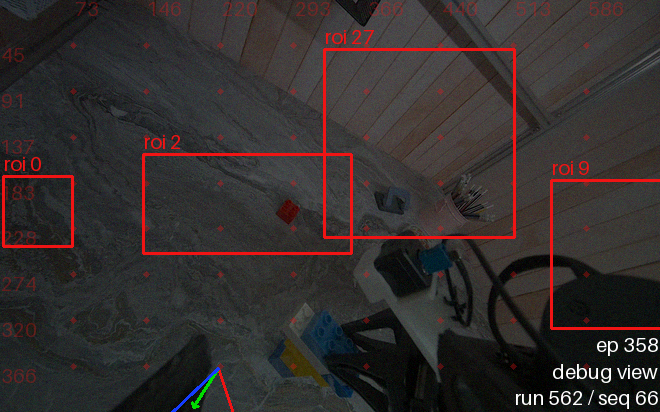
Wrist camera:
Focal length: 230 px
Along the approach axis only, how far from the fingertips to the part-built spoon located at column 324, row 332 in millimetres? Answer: Approximately 88 millimeters
